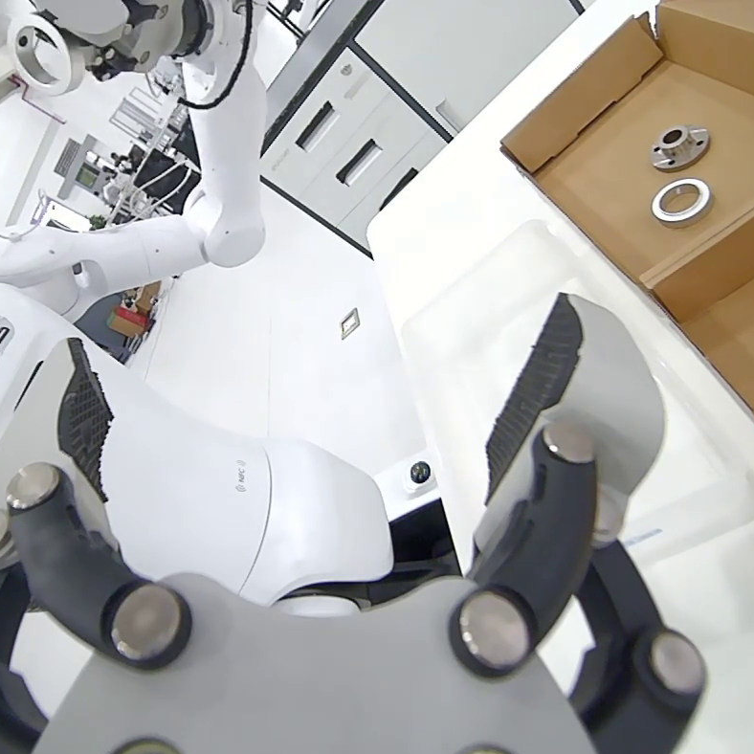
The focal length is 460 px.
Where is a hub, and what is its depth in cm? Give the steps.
Location: (680, 144)
Endpoints: (652, 148), (708, 148)
Apparent span = 708 - 652 = 56 px
True span: about 5.2 cm
Depth = focal length * true span / apparent span = 460 * 5.2 / 56 = 42.7 cm
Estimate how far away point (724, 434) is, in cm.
32.9
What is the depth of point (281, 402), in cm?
264.5
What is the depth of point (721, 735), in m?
0.25
